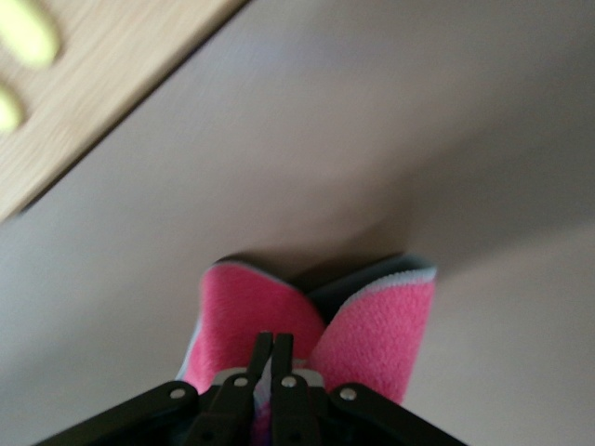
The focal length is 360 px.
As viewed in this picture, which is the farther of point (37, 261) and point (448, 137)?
point (37, 261)

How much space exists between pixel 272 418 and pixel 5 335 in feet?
1.146

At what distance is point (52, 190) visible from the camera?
231 millimetres

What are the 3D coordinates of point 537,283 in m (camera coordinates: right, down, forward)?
(0.138, 0.034, 0.207)

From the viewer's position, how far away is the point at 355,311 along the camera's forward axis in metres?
0.164

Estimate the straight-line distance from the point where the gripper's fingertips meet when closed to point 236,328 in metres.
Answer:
0.024

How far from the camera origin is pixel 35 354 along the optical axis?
329mm

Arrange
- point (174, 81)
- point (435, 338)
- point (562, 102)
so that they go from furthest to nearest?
1. point (435, 338)
2. point (174, 81)
3. point (562, 102)

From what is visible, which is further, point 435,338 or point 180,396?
point 435,338

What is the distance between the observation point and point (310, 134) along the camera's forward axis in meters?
0.185

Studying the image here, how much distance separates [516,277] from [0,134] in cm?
30.3

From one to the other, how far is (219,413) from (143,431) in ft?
0.067

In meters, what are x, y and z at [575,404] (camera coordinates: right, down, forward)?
(0.192, 0.126, 0.249)

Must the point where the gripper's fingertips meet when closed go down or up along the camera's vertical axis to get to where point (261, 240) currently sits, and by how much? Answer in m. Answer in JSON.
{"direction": "up", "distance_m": 0.050}

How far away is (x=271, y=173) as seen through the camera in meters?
0.199

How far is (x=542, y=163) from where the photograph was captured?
174 millimetres

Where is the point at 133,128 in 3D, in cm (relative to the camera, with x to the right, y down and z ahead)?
(-9.3, -5.4, 20.0)

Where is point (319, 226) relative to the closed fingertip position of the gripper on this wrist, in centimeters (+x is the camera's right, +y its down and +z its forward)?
(2.2, -5.9, 4.8)

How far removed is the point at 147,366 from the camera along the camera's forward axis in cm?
31.0

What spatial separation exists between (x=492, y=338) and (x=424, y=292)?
0.308 ft

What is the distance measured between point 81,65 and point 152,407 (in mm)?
160

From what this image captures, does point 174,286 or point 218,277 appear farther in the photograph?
point 174,286

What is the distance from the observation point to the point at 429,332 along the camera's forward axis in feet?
0.782

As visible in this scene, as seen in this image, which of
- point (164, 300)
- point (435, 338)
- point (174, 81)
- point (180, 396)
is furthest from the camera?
point (164, 300)

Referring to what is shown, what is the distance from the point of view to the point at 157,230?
232 mm

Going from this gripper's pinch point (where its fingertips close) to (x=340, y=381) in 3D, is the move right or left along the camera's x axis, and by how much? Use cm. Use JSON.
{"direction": "right", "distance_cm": 2.7}

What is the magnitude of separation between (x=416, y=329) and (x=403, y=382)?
0.085 ft
